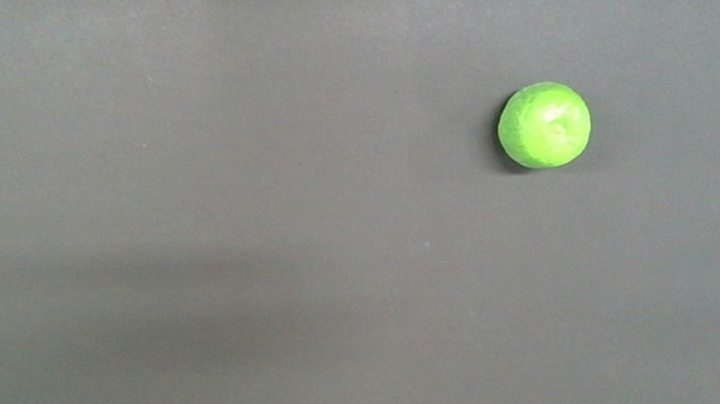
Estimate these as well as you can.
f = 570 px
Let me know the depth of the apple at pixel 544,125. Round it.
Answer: Somewhere near 0.47 m.
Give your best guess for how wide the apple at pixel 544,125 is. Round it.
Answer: About 0.08 m, judging by the image.
